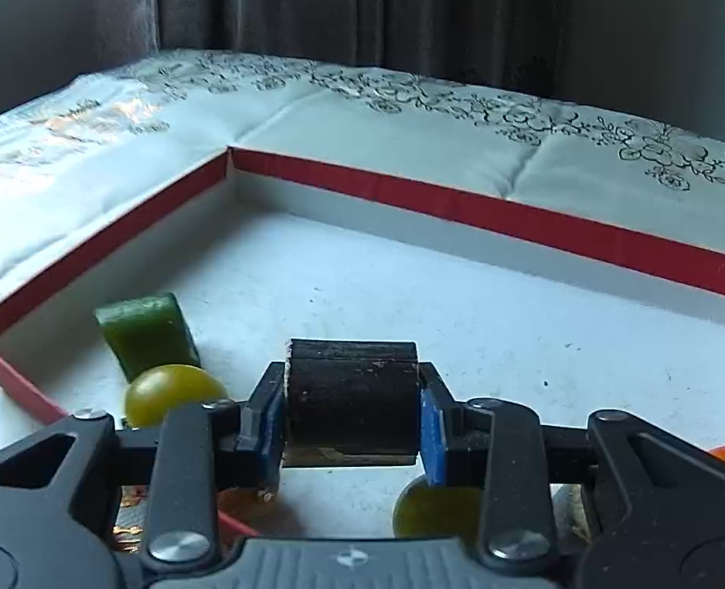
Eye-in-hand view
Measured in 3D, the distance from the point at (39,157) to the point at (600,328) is 41.4 centimetres.
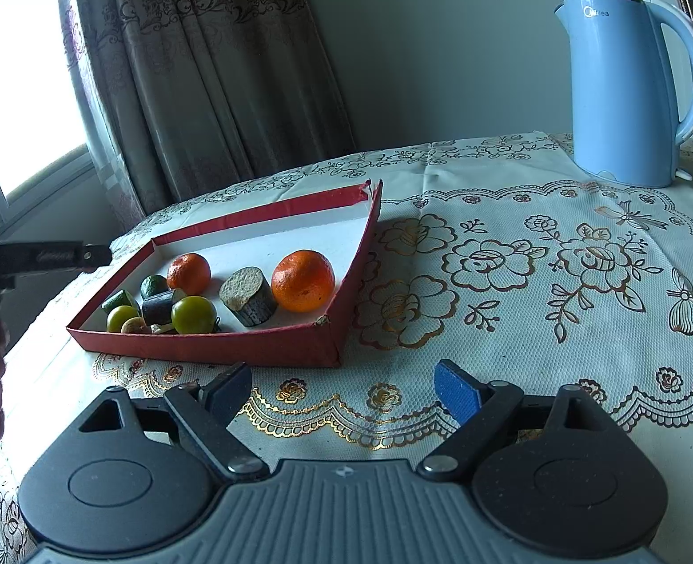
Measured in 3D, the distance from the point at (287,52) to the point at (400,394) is 121.9 centimetres.
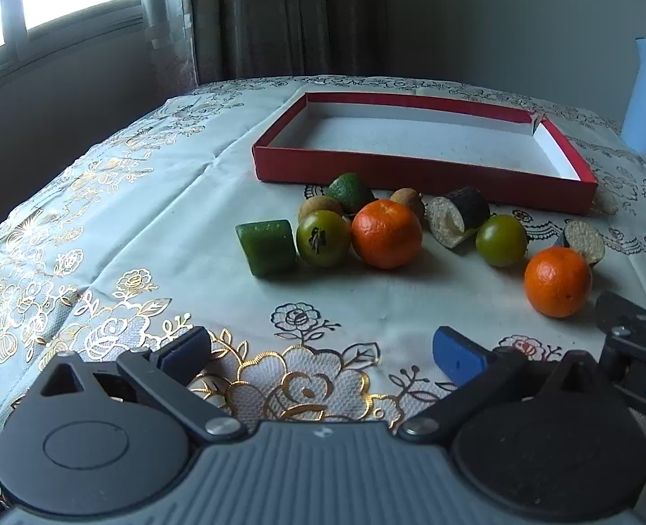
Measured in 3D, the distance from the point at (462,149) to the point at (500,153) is 4.6 centimetres.
